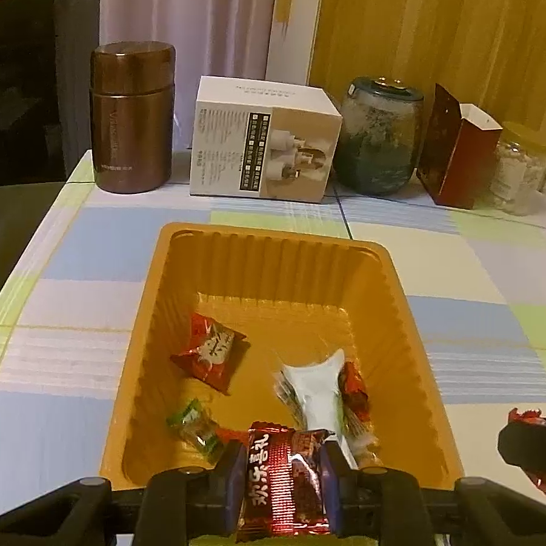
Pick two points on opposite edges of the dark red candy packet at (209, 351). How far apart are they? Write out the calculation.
Physical size ≈ 4.6 cm
Edges: (196, 377), (223, 325)
Size in the image = √((223 - 196)² + (377 - 325)²) = 59 px
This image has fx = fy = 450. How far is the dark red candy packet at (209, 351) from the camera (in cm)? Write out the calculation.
Distance from the camera = focal length × physical size / size in the image = 450 × 4.6 / 59 = 35.1 cm
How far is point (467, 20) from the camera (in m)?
0.535
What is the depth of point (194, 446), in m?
0.310
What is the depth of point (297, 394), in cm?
31.6
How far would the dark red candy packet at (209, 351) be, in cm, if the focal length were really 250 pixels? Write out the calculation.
Distance from the camera = focal length × physical size / size in the image = 250 × 4.6 / 59 = 19.5 cm
